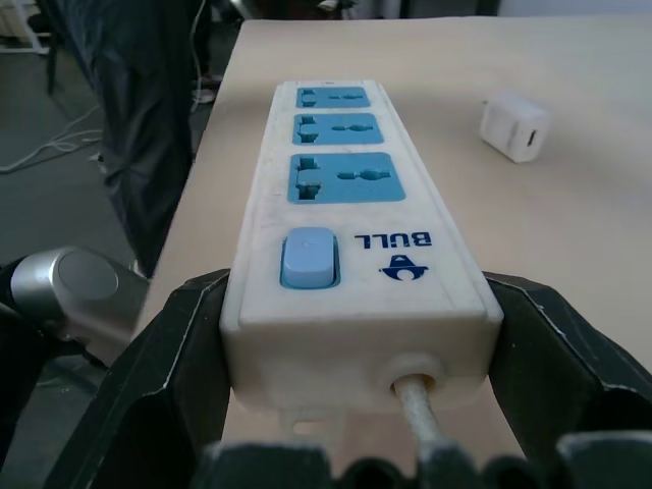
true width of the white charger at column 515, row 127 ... 49 mm
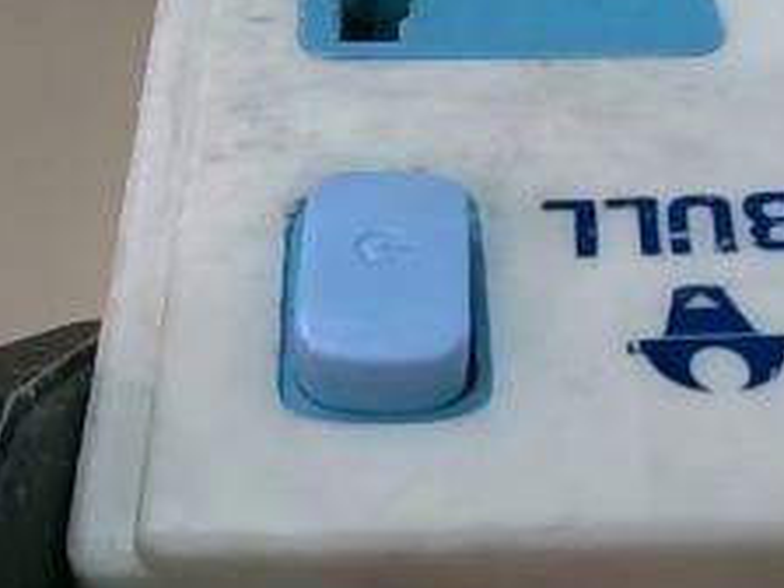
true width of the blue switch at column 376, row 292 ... 10 mm
